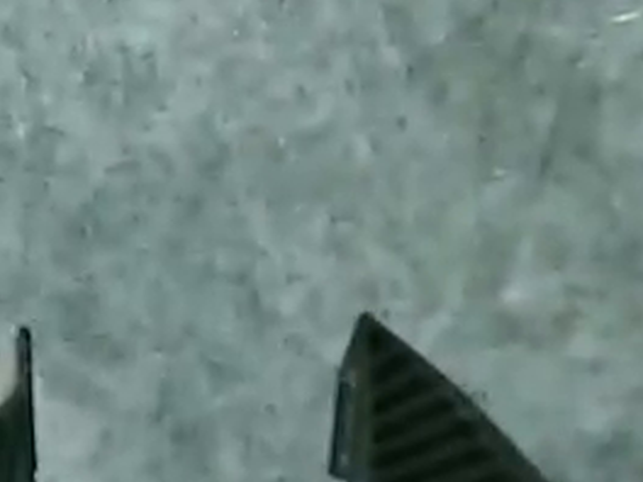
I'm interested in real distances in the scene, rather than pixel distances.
distance between pixel (252,436) and pixel (137,203): 3.1cm
pixel (71,378) observed depth: 12.5cm
pixel (137,203) depth: 12.4cm
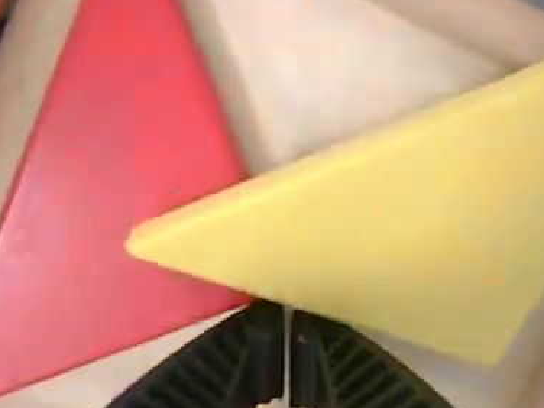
distance between pixel (533,25) and pixel (242,138): 5.6cm
pixel (533,25) observed depth: 11.3cm
pixel (2,274) depth: 12.9cm
